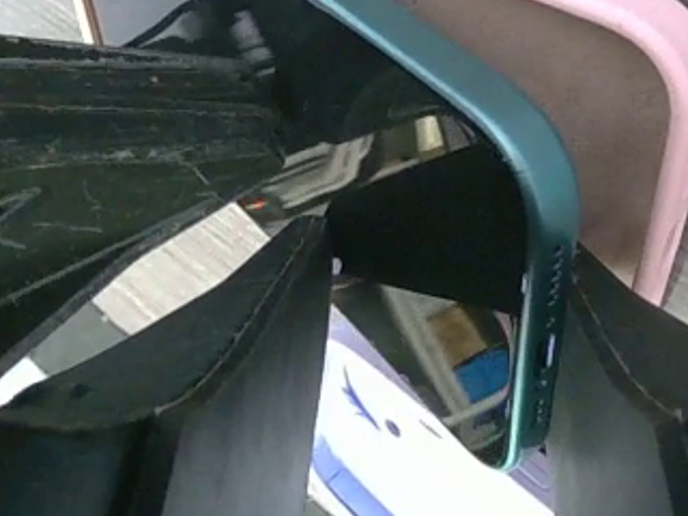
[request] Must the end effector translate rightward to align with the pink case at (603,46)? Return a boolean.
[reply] true
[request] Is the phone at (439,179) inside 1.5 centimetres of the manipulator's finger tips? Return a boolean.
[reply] false
